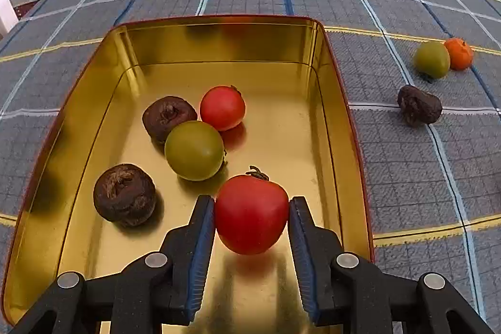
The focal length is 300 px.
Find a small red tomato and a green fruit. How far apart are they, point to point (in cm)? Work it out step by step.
Small red tomato: at (222, 107), depth ~ 19.3 cm
Green fruit: at (194, 149), depth ~ 16.7 cm
Difference across the image ~ 2.9 cm
Depth difference = 19.3 - 16.7 = 2.6 cm
Distance = sqrt(difference across the image**2 + depth difference**2) = sqrt(2.9**2 + 2.6**2) = 3.9 cm
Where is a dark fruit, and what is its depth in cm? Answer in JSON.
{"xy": [419, 103], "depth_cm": 19.4}
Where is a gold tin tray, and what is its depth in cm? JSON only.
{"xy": [337, 110], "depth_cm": 17.7}
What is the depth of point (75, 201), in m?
0.175
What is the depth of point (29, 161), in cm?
19.7
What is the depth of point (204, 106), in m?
0.197
